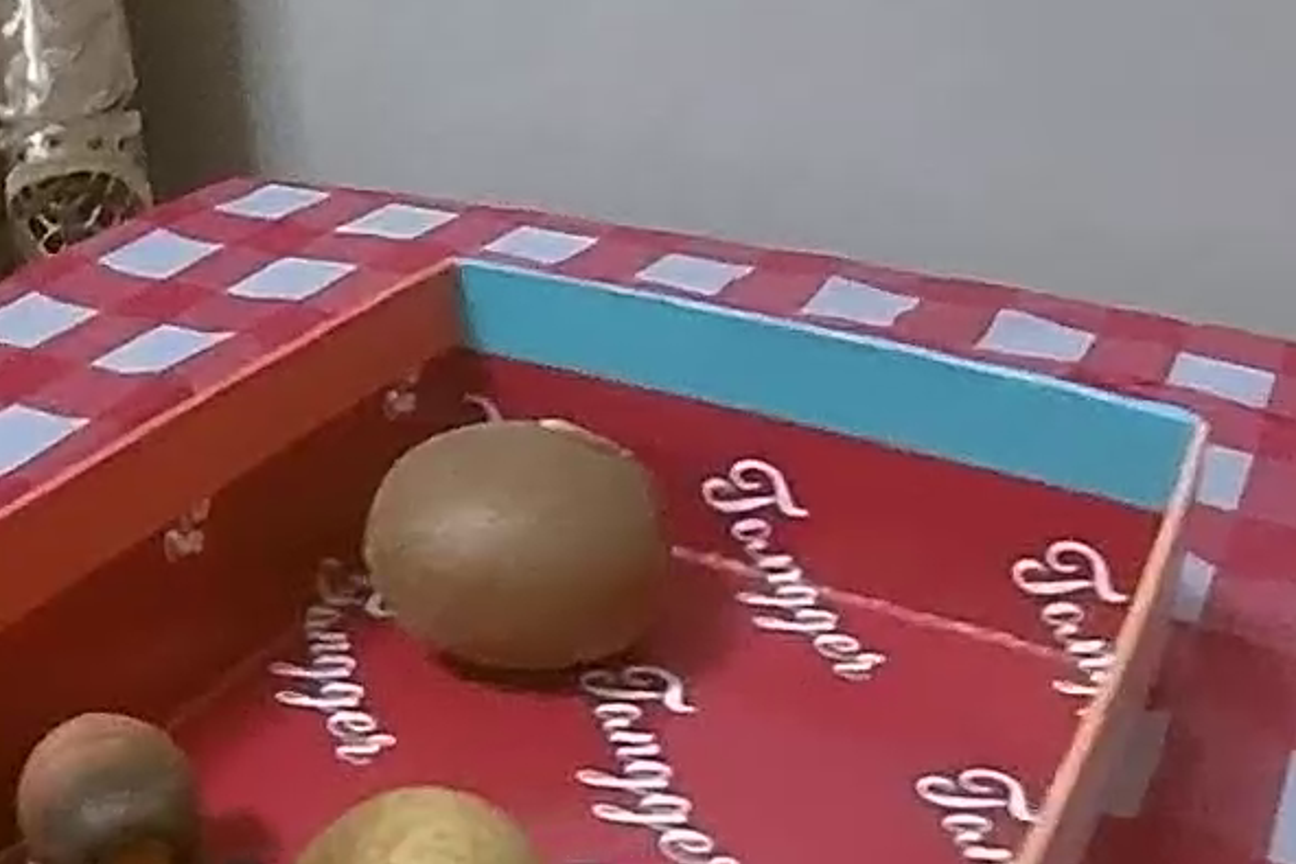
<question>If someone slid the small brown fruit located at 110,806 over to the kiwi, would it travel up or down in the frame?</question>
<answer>up</answer>
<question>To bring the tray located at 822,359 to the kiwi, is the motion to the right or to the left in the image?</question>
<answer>left</answer>
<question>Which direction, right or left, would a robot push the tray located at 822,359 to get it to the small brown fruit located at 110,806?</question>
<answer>left</answer>
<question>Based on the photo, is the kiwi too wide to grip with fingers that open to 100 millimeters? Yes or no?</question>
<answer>no</answer>
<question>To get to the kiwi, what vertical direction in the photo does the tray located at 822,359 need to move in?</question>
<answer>down</answer>
